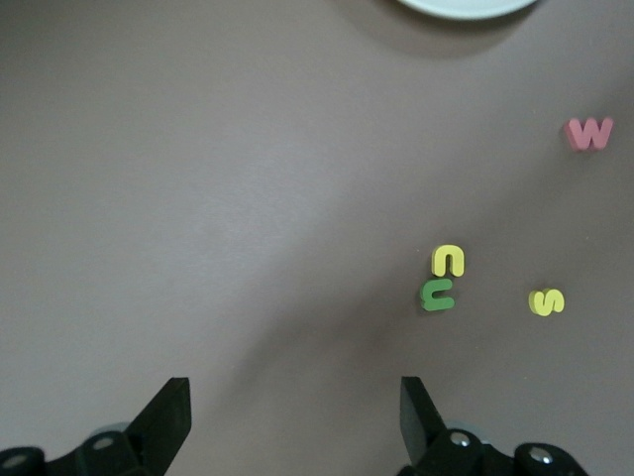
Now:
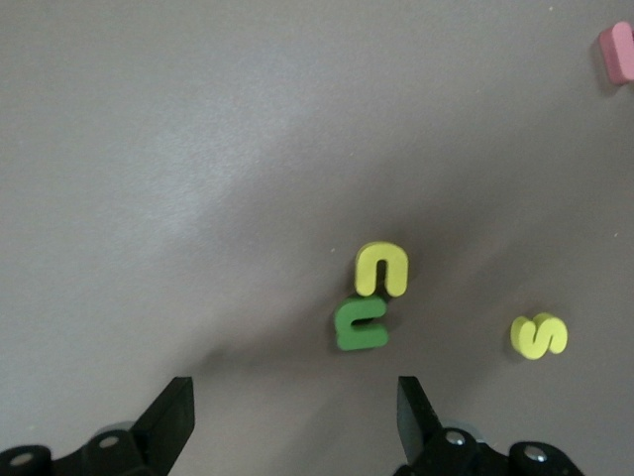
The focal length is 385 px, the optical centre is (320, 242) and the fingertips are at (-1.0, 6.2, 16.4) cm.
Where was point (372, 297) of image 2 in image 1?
[444, 277]
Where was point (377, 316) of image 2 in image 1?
[447, 289]
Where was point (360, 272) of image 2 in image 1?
[435, 262]
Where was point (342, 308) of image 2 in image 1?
[425, 285]
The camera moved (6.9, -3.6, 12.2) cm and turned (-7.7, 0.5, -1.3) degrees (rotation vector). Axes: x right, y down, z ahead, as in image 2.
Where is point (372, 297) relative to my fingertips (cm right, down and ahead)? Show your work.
In image 1: (444, 277)
Lens distortion: small
With the camera's turn undone = (444, 277) rotated by (7.7, -0.5, 1.3) degrees = (440, 228)
Shift in y = 228 − 297 = -69 px
Pixels from centre = 228 − 242 = -14 px
Depth = (focal length × move down − pixels from centre × move ahead) ÷ shift = (385 × (-3.6) − (-14) × 12.2) ÷ (-69) = (-1386 − (-170.8)) ÷ (-69) = -1215.2 ÷ (-69) = 17.6 cm
Right of the camera = (x − centre x) × depth ÷ focal length = (372 − 320) × 17.6 ÷ 385 = 2.4 cm
Down from the camera = (y − centre y) × depth ÷ focal length = (297 − 242) × 17.6 ÷ 385 = 2.5 cm
Offset = (right, down, depth) − fingertips = (2.4, 2.5, 17.6) − (-1.0, 6.2, 16.4) = (3.4, -3.7, 1.2) cm
Between the fingers? no
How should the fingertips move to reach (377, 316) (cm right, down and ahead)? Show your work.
In image 1: (447, 289)
Lens distortion: small
With the camera's turn undone = (447, 289) rotated by (7.7, -0.5, 1.3) degrees = (442, 240)
Shift in y = 240 − 316 = -76 px
Pixels from centre = 240 − 242 = -2 px
Depth = (focal length × move down − pixels from centre × move ahead) ÷ shift = (385 × (-3.6) − (-2) × 12.2) ÷ (-76) = (-1386 − (-24.4)) ÷ (-76) = -1361.6 ÷ (-76) = 17.9 cm
Right of the camera = (x − centre x) × depth ÷ focal length = (377 − 320) × 17.9 ÷ 385 = 2.7 cm
Down from the camera = (y − centre y) × depth ÷ focal length = (316 − 242) × 17.9 ÷ 385 = 3.4 cm
Offset = (right, down, depth) − fingertips = (2.7, 3.4, 17.9) − (-1.0, 6.2, 16.4) = (3.7, -2.8, 1.5) cm
Between the fingers? no
